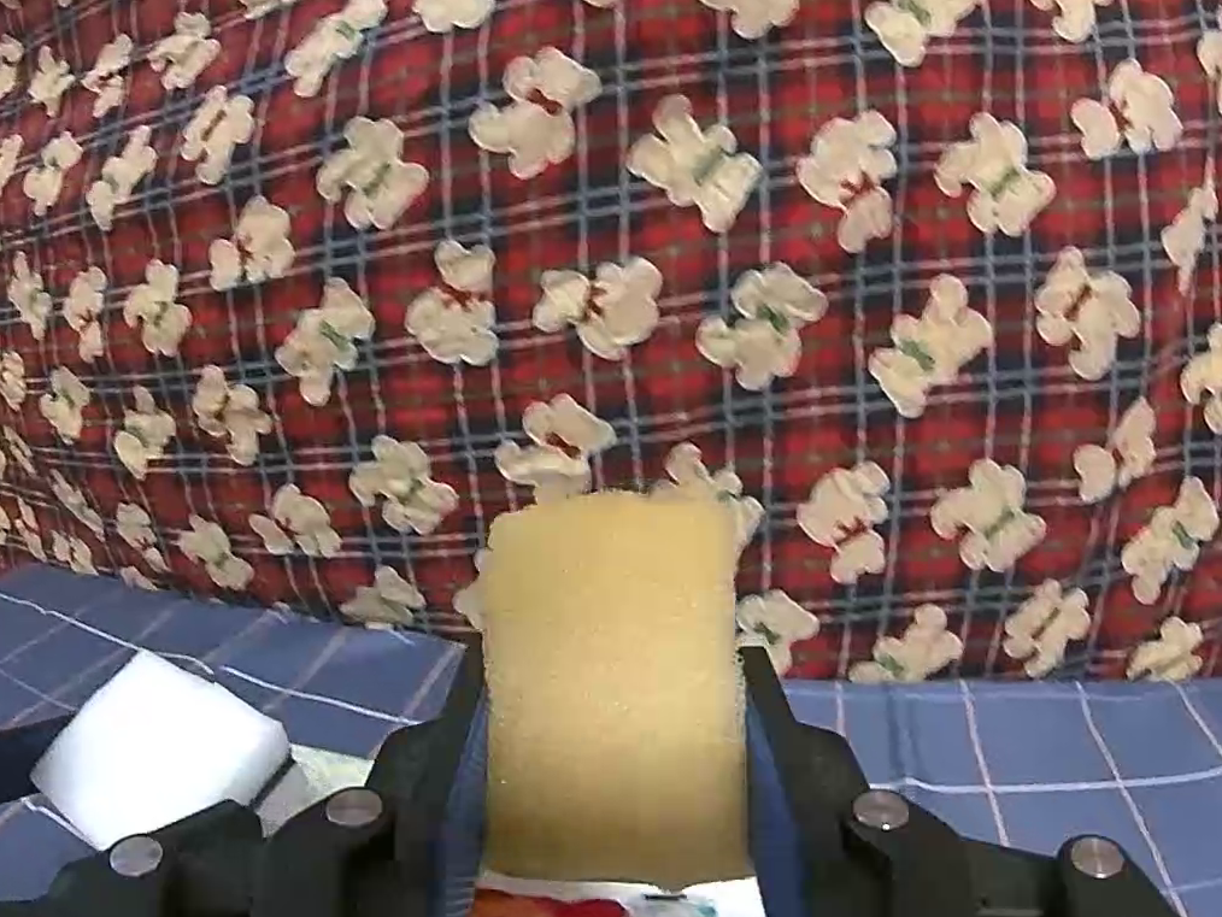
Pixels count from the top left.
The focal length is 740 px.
1. i need the depth for the yellowish sponge at (x=616, y=752)
Round it.
4 in
2. Does a 0.9 in opening suffice to grasp the yellowish sponge at (x=616, y=752) across its width? Yes or no?
No
3. From where this photo was taken, how far away is the white foam block at (x=162, y=741)? Round it.
6 in
